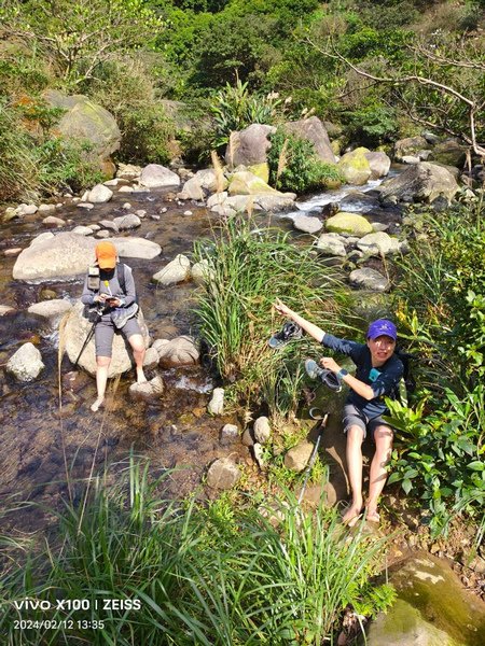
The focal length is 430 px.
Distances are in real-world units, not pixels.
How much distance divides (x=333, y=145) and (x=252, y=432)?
49.8 feet

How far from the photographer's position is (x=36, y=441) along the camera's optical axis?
3.85 meters

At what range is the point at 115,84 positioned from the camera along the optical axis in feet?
47.7

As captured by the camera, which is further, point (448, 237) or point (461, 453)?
point (448, 237)

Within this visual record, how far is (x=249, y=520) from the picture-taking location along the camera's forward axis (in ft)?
7.93

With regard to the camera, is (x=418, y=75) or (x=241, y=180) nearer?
(x=418, y=75)

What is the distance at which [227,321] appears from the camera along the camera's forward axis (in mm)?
3883

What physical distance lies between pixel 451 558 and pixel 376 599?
22.6 inches

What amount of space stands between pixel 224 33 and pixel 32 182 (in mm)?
13996

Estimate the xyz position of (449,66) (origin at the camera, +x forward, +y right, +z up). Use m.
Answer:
(3.98, 1.93, 2.39)

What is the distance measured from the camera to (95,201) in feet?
36.2

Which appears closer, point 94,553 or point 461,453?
point 94,553

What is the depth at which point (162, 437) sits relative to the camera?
153 inches

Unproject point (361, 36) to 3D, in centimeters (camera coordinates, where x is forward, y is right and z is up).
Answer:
(1931, 537, 1294)

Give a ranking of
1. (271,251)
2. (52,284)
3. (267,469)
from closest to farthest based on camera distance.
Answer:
(267,469) → (271,251) → (52,284)

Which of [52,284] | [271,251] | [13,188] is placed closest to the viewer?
[271,251]

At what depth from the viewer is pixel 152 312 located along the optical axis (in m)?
6.00

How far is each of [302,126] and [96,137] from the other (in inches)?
251

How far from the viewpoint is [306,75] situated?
18.1 metres

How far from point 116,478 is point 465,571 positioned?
7.84 feet

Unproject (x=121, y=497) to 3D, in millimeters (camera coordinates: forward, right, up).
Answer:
(2398, -678, -980)

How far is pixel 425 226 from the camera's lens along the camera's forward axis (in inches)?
228

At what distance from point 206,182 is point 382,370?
11087 mm
